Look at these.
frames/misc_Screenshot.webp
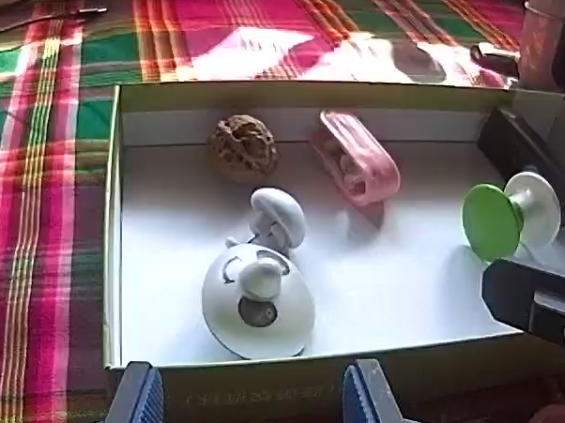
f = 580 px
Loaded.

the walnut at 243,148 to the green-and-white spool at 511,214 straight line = 11.2 cm.
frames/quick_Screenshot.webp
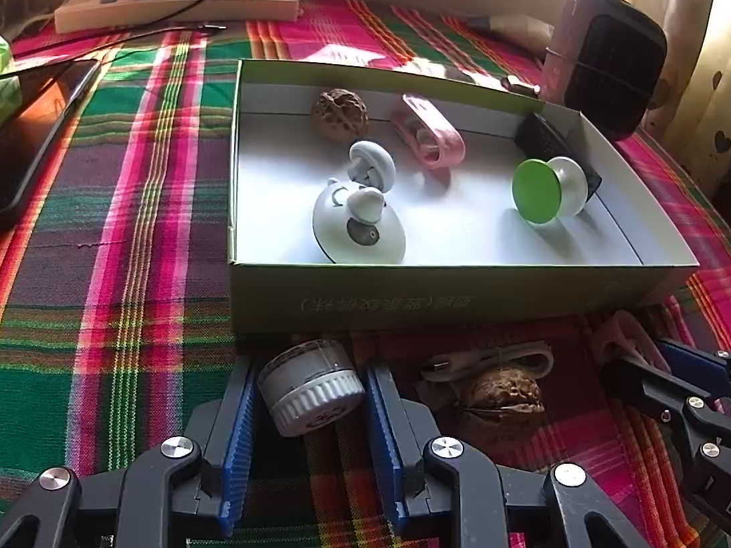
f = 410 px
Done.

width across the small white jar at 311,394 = 2.5 cm.
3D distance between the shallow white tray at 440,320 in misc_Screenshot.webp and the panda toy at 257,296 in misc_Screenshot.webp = 7.6 cm.
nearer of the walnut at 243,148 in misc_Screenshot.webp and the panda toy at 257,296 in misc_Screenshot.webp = The panda toy.
